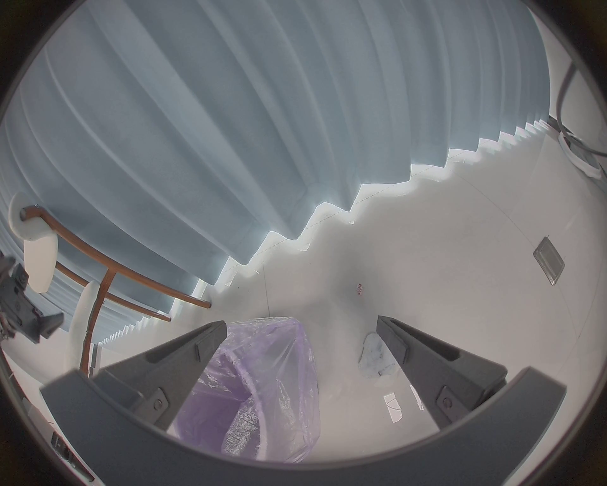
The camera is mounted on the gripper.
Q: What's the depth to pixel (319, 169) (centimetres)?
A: That's 44.1 cm.
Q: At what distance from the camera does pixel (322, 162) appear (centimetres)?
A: 41.6 cm.
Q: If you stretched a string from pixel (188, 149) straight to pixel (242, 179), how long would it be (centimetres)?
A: It comes to 15.6 cm.
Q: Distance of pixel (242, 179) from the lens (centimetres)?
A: Depth: 38.1 cm.
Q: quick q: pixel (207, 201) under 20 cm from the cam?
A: no
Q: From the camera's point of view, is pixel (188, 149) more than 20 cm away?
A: yes
